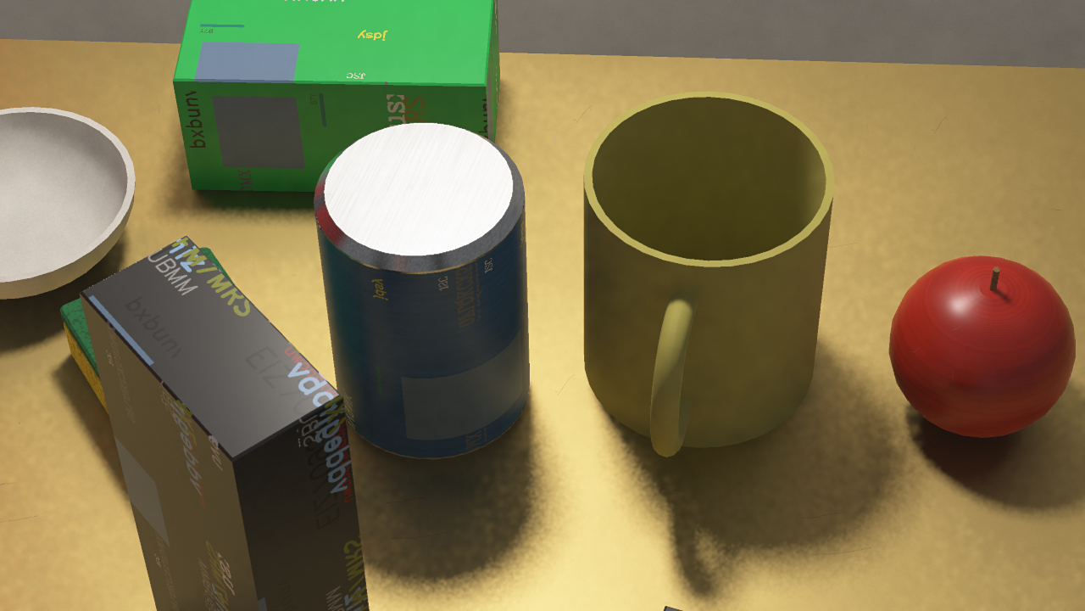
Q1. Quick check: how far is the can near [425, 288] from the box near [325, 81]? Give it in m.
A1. 0.157

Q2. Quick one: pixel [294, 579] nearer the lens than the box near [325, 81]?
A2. Yes.

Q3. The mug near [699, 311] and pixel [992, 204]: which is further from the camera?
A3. pixel [992, 204]

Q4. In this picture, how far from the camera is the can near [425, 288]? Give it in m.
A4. 0.773

